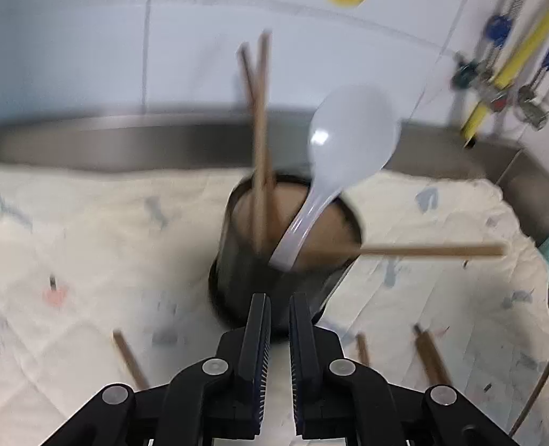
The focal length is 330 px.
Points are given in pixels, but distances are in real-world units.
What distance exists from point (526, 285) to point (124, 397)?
20.88 inches

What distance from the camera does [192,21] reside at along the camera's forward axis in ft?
0.791

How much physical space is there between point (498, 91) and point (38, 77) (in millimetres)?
497

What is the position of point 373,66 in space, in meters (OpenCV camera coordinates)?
(0.111, -0.175, 0.326)

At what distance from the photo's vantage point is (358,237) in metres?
0.245

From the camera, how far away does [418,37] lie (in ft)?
1.001

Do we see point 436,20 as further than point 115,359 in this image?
Yes

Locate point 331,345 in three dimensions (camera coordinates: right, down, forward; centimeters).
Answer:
(1.7, 3.7, 9.2)

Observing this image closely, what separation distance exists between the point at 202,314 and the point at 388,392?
241 mm

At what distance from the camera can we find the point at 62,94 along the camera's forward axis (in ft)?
0.815

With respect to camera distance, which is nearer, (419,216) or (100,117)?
(100,117)

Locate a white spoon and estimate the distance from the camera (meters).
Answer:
(347,145), 0.257 meters

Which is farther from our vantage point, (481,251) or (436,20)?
(436,20)

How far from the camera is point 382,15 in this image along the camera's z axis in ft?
0.909

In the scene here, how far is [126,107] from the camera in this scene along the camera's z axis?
0.932ft

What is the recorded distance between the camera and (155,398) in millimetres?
71

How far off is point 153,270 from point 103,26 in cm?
23.0

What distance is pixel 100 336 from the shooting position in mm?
245
